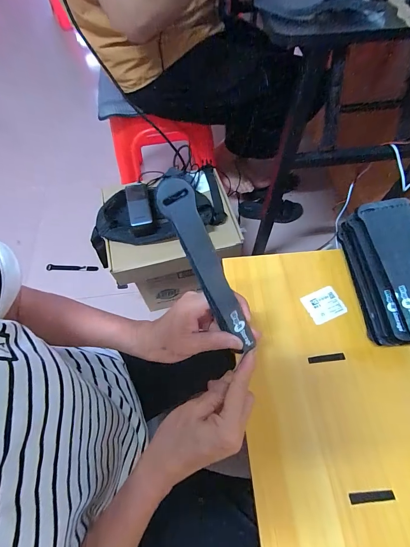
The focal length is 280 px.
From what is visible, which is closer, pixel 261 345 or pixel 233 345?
pixel 233 345

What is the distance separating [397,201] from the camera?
0.420 m

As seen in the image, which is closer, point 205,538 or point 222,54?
point 205,538

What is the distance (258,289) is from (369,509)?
0.993 feet

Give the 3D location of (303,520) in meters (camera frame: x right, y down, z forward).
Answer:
(0.116, 0.287, 0.333)

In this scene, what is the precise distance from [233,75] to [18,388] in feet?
2.548

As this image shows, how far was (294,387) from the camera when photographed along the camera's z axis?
0.398 m

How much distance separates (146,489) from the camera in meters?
0.247

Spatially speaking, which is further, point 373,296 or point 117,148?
point 117,148

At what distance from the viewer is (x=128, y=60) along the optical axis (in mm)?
619

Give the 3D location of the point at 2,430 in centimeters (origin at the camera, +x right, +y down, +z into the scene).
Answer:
(-14.1, 10.9, 19.9)

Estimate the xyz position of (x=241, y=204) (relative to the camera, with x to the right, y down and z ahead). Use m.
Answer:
(0.161, -0.298, 1.179)

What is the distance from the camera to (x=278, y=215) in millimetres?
1180

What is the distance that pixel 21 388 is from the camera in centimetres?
22.0

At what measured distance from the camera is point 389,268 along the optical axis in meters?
0.383

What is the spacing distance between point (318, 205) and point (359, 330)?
847 millimetres

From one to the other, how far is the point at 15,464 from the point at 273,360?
0.318m

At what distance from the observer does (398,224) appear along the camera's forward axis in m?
0.411

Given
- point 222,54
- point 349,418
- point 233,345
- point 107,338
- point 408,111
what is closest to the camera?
point 233,345

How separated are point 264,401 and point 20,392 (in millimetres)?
295

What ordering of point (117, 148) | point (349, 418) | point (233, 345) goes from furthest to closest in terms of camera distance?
point (117, 148)
point (349, 418)
point (233, 345)

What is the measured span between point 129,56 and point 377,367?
77.8 centimetres

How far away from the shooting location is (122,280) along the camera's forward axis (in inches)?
26.92
